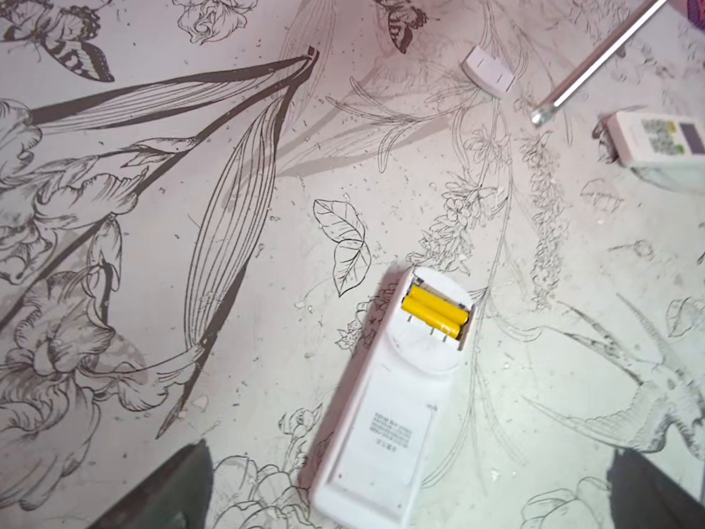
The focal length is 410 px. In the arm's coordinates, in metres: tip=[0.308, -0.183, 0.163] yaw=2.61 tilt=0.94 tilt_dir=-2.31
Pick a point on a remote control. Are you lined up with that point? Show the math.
Remote control: pixel (385, 408)
Where the gripper would land if lowered vertically: (330, 461)
Error right in the image: about 0.029 m
Error up in the image: about 0.025 m
Image right, in the arm's axes = (cos(yaw), sin(yaw)) = (cos(2.61), sin(2.61)) = (-0.862, 0.507)
Image up, in the arm's axes = (-sin(yaw), cos(yaw)) = (-0.507, -0.862)
Move = error right * image right + error up * image up = 0.029 * (-0.862, 0.507) + 0.025 * (-0.507, -0.862) = (-0.038, -0.007) m
Goal = tip + move = (0.308, -0.183) + (-0.038, -0.007) = (0.270, -0.190) m
Length of the move = sqrt((-0.038)^2 + (-0.007)^2) = 0.039 m
Lined up (within 0.02 m)? 0.039 >= 0.02, so no
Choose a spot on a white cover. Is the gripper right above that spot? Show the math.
White cover: pixel (489, 68)
Where the gripper would land if lowered vertically: (330, 461)
Error right in the image: about 0.129 m
Error up in the image: about 0.313 m
Image right, in the arm's axes = (cos(yaw), sin(yaw)) = (cos(2.61), sin(2.61)) = (-0.862, 0.507)
Image up, in the arm's axes = (-sin(yaw), cos(yaw)) = (-0.507, -0.862)
Move = error right * image right + error up * image up = 0.129 * (-0.862, 0.507) + 0.313 * (-0.507, -0.862) = (-0.270, -0.204) m
Goal = tip + move = (0.308, -0.183) + (-0.270, -0.204) = (0.038, -0.387) m
Length of the move = sqrt((-0.270)^2 + (-0.204)^2) = 0.338 m
Lined up (within 0.02 m)? 0.338 >= 0.02, so no
